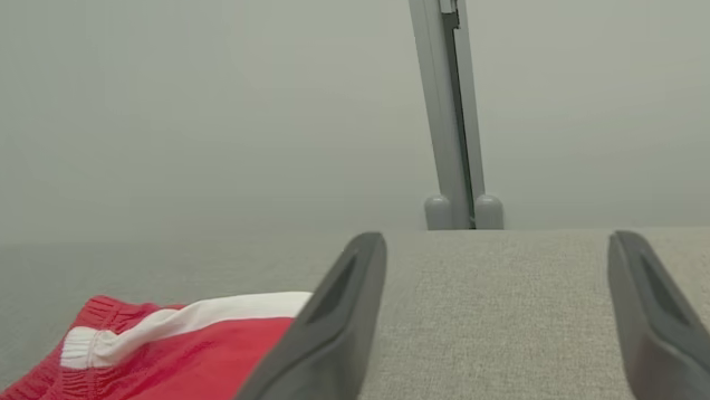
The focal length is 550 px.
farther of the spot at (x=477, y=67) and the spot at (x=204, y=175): The spot at (x=204, y=175)
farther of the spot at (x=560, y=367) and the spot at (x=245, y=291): The spot at (x=245, y=291)
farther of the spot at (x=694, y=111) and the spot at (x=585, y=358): The spot at (x=694, y=111)
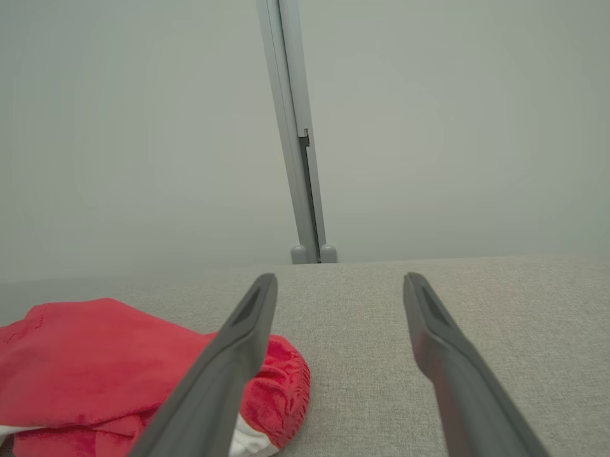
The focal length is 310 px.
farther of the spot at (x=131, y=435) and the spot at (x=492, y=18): The spot at (x=492, y=18)
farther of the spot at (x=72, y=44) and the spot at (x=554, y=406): The spot at (x=72, y=44)
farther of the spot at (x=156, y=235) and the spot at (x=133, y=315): The spot at (x=156, y=235)
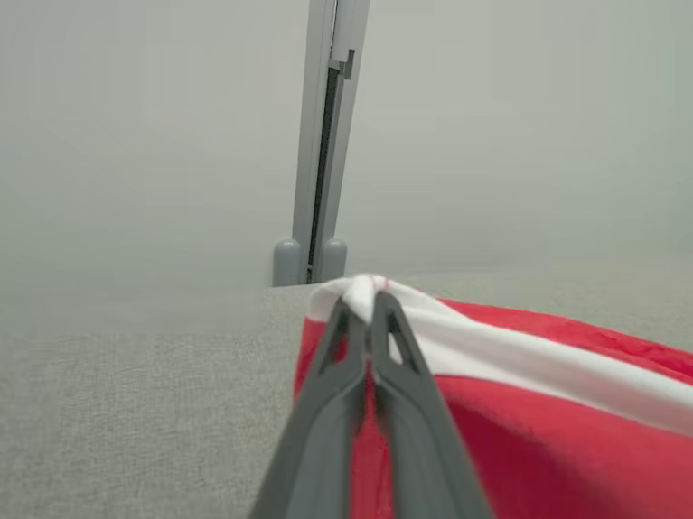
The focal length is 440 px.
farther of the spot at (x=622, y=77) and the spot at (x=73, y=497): The spot at (x=622, y=77)
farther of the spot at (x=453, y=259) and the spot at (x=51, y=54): The spot at (x=453, y=259)
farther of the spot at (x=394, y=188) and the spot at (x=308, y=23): The spot at (x=394, y=188)
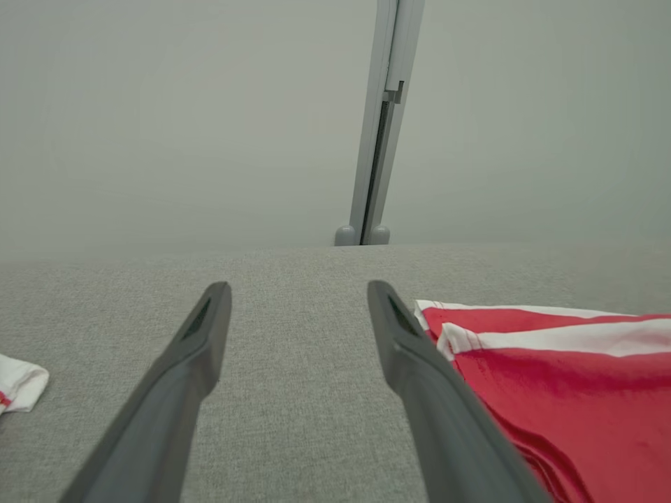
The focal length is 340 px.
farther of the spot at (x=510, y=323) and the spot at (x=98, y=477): The spot at (x=510, y=323)
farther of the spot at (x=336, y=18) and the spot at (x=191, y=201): The spot at (x=191, y=201)
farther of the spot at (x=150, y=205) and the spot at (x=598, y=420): The spot at (x=150, y=205)
